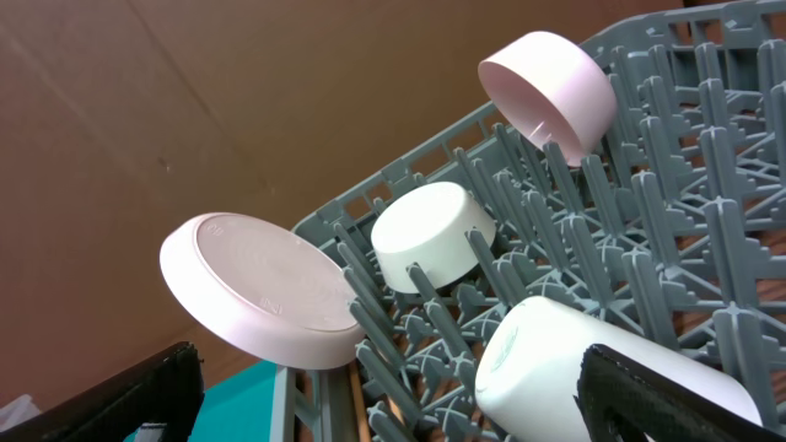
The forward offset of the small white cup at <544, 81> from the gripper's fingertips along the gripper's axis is 22.3 cm.
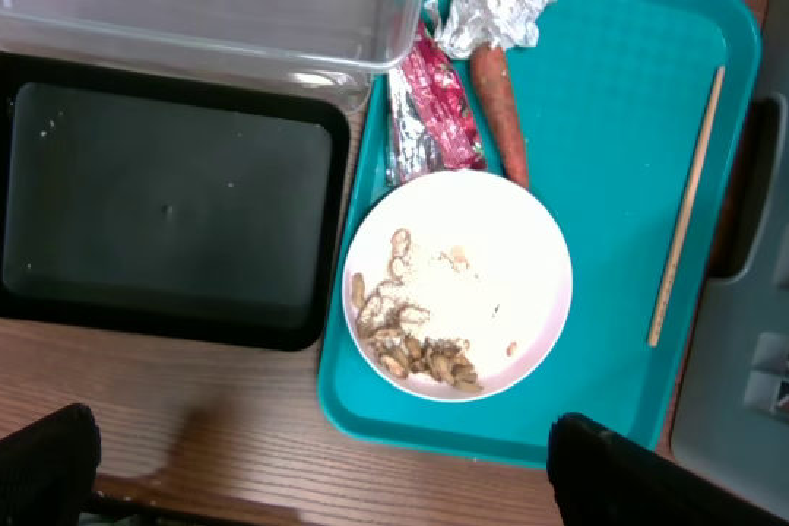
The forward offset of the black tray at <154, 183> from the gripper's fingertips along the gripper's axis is 29.4 cm.
